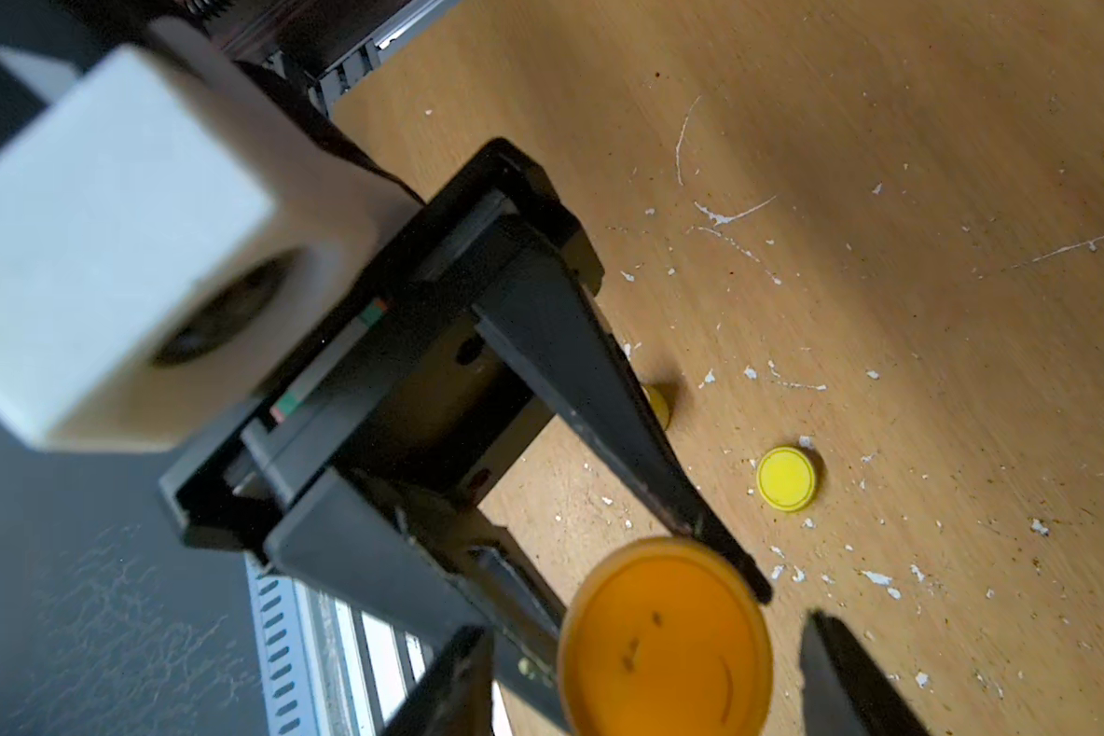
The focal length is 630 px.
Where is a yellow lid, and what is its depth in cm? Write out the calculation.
Position in the image: (666, 663)
Edge pixels: (558, 667), (772, 667)
Size in the image = 772 - 558 = 214 px
Actual size ~ 3.2 cm
Distance = focal length * actual size / size in the image = 630 * 3.2 / 214 = 9.4 cm
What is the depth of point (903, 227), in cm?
37.2
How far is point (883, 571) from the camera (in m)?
0.328
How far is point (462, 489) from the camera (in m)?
0.159
